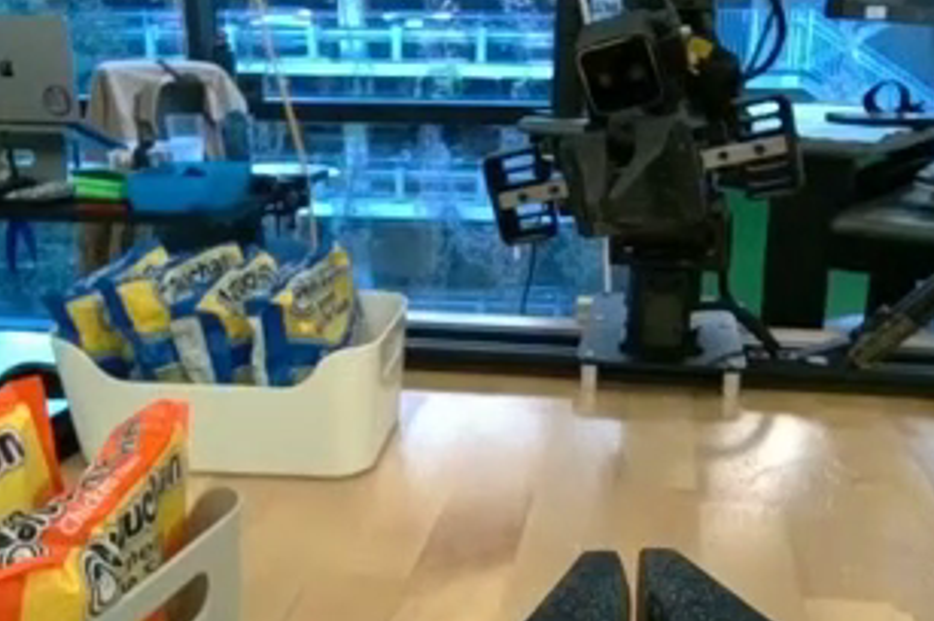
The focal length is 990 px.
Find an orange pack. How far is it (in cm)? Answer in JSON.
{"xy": [59, 561], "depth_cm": 27.5}
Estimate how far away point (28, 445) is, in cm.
36.6
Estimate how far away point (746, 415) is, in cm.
69.6
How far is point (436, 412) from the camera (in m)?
0.69
